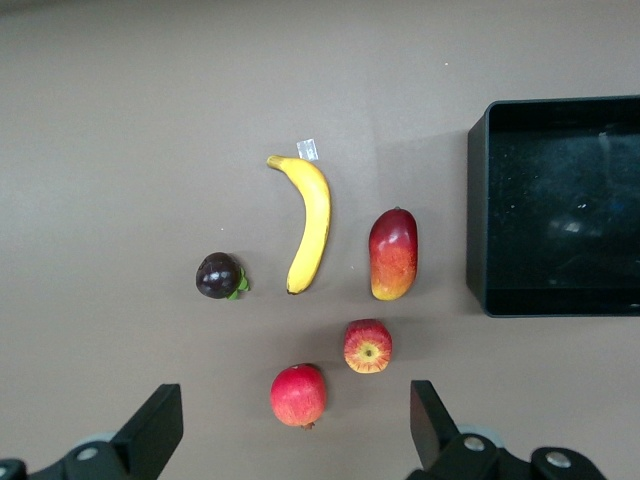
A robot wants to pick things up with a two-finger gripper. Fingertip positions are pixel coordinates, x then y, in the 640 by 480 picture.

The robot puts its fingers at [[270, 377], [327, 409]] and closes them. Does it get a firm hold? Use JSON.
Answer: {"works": true}

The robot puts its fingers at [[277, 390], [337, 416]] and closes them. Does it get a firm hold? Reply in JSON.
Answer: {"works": false, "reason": "finger_hits_object"}

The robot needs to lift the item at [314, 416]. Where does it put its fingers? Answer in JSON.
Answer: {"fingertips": [[267, 384], [330, 402]]}

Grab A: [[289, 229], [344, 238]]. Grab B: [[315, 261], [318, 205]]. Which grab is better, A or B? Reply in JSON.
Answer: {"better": "A", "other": "too_narrow"}

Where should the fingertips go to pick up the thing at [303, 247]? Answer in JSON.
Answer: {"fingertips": [[298, 222], [339, 215]]}

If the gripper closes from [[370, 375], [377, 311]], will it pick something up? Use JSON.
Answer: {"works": true}

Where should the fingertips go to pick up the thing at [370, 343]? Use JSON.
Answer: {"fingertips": [[337, 342], [398, 343]]}

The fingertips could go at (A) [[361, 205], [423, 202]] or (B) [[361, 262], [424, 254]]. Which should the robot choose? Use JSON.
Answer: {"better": "B", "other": "slips"}

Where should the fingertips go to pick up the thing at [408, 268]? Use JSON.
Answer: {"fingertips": [[361, 252], [422, 253]]}

